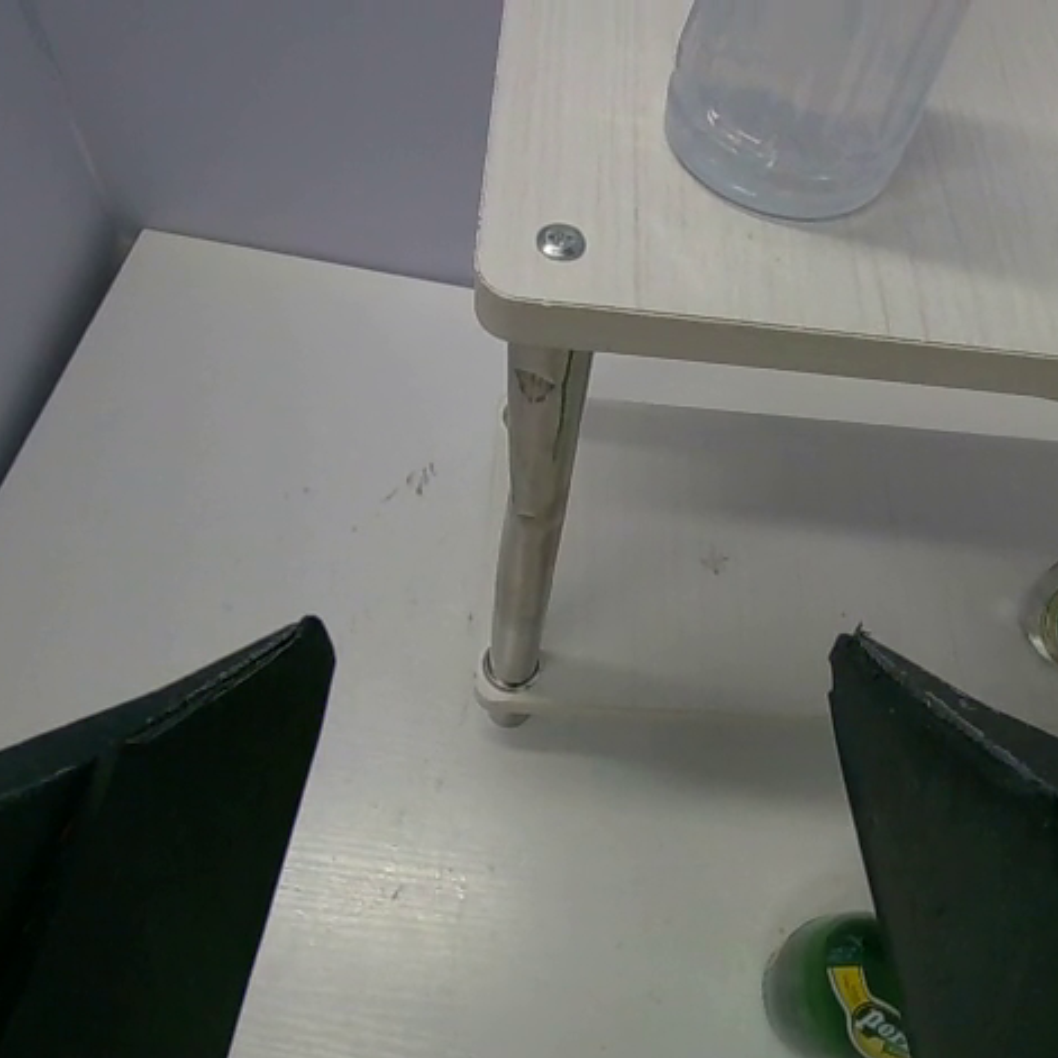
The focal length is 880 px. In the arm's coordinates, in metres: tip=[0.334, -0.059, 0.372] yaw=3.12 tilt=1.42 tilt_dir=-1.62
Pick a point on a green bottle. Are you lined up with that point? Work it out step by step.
Green bottle: at (832, 993)
Going straight down, the gripper lands at: (488, 930)
Offset right in the image ≈ 0.142 m
Offset up in the image ≈ -0.034 m
Image right, in the arm's axes = (cos(yaw), sin(yaw)) = (cos(3.12), sin(3.12)) = (-1.000, 0.022)
Image up, in the arm's axes = (-sin(yaw), cos(yaw)) = (-0.022, -1.000)
Move = offset right × image right + offset up × image up = 0.142 × (-1.000, 0.022) + (-0.034) × (-0.022, -1.000) = (-0.141, 0.037) m
Target = tip + move = (0.334, -0.059) + (-0.141, 0.037) = (0.193, -0.022) m
Distance to move = √((-0.141)² + 0.037²) = 0.146 m
Lined up (within 0.02 m)? 0.146 ≥ 0.02, so no
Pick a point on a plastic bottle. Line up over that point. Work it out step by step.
Plastic bottle: at (798, 95)
Going straight down, the gripper lands at: (488, 930)
Offset right in the image ≈ 0.045 m
Offset up in the image ≈ 0.135 m
Image right, in the arm's axes = (cos(yaw), sin(yaw)) = (cos(3.12), sin(3.12)) = (-1.000, 0.022)
Image up, in the arm's axes = (-sin(yaw), cos(yaw)) = (-0.022, -1.000)
Move = offset right × image right + offset up × image up = 0.045 × (-1.000, 0.022) + 0.135 × (-0.022, -1.000) = (-0.048, -0.134) m
Target = tip + move = (0.334, -0.059) + (-0.048, -0.134) = (0.286, -0.193) m
Distance to move = √((-0.048)² + (-0.134)²) = 0.142 m
Lined up already (within 0.02 m)? 0.142 ≥ 0.02, so no
